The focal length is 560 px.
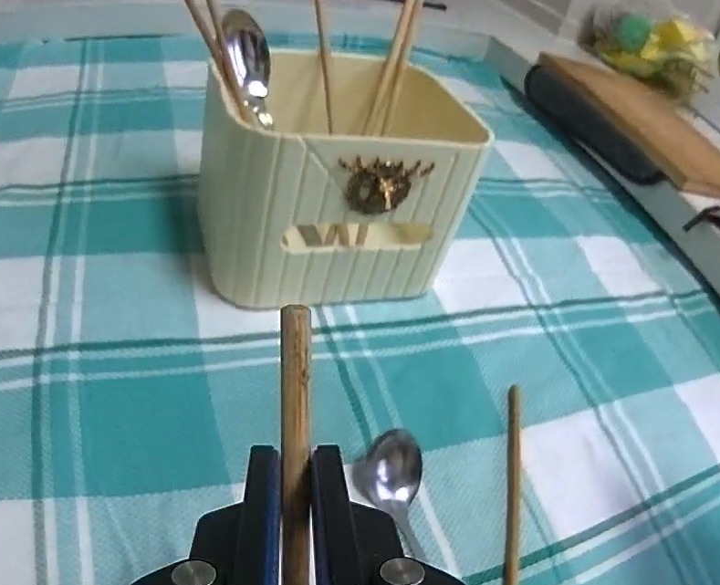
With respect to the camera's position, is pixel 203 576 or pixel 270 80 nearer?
pixel 203 576

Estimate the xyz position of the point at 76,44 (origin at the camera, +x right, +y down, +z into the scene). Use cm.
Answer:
(-34.3, -31.7, 59.0)

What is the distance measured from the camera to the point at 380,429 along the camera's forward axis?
307 mm

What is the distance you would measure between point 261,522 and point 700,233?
0.586 meters

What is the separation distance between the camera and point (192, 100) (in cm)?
53.7

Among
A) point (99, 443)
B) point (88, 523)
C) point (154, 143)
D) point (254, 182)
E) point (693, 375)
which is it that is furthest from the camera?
point (154, 143)

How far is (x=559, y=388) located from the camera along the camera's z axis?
36.9 cm

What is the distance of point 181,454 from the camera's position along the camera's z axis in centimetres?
26.7

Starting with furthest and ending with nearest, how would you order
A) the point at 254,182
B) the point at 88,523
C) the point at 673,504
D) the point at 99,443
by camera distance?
the point at 673,504 → the point at 254,182 → the point at 99,443 → the point at 88,523

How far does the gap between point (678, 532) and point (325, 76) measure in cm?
39.0

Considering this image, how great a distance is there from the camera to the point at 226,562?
7.5 centimetres

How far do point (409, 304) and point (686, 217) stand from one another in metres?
0.362

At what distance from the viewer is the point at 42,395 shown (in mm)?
264

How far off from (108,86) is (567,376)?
1.703 feet

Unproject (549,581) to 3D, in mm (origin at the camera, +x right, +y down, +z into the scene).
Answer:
(106, 152, 262)

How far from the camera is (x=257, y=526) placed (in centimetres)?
8.3

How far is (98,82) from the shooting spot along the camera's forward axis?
53.0 cm

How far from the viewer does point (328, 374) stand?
32.5 cm

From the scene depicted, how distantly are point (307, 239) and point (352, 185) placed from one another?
0.045 metres

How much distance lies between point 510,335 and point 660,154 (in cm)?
34.2

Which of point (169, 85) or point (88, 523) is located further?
point (169, 85)

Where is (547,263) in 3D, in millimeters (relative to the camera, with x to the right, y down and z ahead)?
(165, -26, 473)
